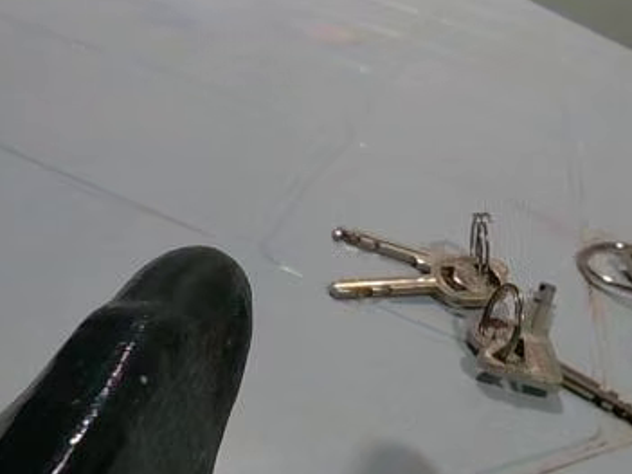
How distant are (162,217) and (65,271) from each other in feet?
0.141

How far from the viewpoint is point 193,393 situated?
3.28 inches

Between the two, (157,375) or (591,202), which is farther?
(591,202)

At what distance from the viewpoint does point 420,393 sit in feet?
0.614

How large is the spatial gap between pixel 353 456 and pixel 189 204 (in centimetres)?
11.9

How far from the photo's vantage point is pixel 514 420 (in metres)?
0.183

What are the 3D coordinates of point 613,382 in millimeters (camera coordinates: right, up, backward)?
(86, -43, -203)

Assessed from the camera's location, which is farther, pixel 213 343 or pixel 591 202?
pixel 591 202

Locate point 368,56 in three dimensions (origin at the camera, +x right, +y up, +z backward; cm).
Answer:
(3.5, 11.6, -47.0)

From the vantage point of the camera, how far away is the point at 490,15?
0.708 metres

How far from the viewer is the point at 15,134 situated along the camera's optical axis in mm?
280

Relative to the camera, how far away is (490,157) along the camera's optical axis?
349mm

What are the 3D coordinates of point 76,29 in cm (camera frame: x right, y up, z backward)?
(-12.4, 11.0, -40.6)

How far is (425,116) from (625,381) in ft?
0.703

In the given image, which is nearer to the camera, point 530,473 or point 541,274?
point 530,473

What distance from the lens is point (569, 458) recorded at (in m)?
0.173

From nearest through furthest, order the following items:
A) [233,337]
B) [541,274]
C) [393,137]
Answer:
[233,337], [541,274], [393,137]

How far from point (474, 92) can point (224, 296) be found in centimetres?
37.9

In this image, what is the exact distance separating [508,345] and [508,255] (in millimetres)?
63

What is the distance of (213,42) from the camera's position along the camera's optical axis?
436 millimetres

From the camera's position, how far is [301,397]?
0.589ft

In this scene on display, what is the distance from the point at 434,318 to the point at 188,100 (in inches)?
7.02

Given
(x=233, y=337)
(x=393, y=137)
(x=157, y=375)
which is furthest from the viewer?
(x=393, y=137)
